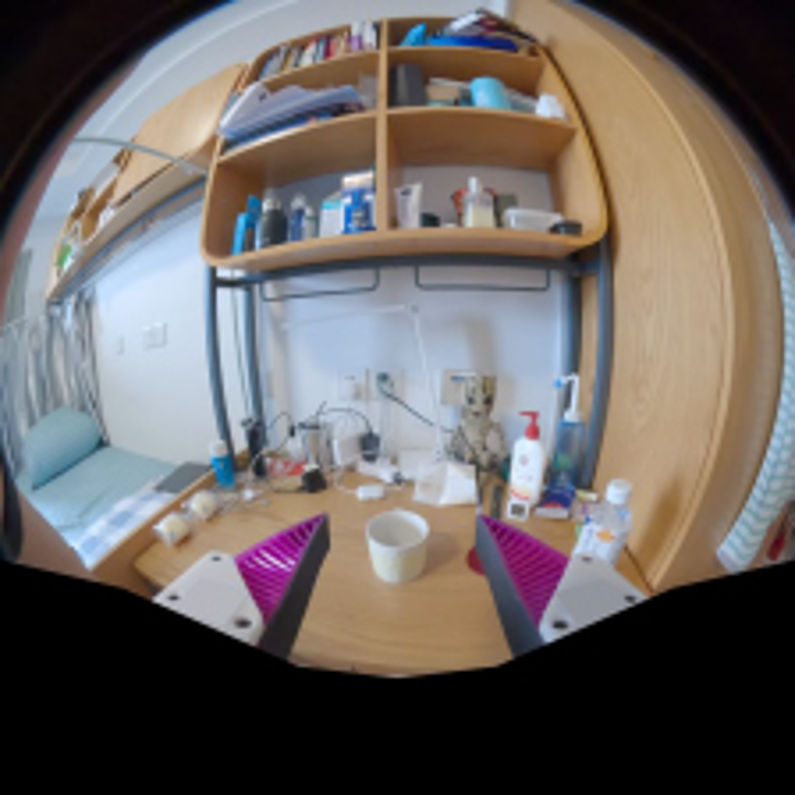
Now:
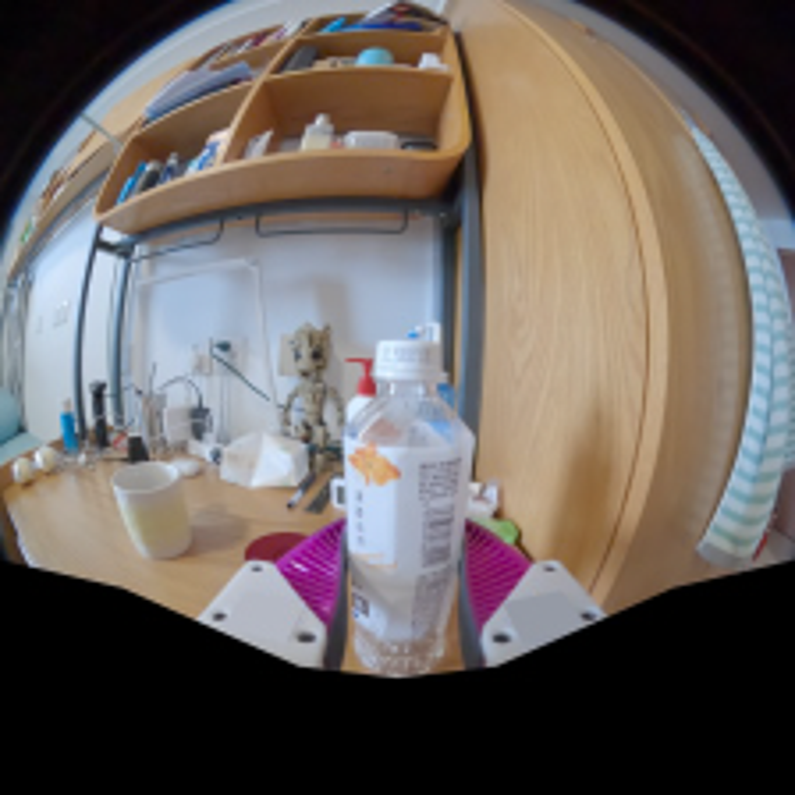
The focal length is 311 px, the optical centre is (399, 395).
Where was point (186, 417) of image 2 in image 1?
[356, 445]
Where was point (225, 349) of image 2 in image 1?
[384, 380]
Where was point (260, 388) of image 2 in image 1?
[419, 412]
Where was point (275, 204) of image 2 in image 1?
[430, 257]
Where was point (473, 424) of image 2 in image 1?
[597, 451]
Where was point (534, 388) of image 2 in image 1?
[644, 447]
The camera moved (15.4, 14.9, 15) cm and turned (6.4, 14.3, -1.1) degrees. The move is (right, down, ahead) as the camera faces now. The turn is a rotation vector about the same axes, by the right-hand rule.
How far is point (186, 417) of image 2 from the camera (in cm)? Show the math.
In image 1: (356, 445)
Lens distortion: too large to triangulate
Estimated depth ≈ 52.2 cm
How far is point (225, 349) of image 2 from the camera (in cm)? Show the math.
In image 1: (384, 380)
Lens distortion: too large to triangulate
Estimated depth ≈ 60.4 cm
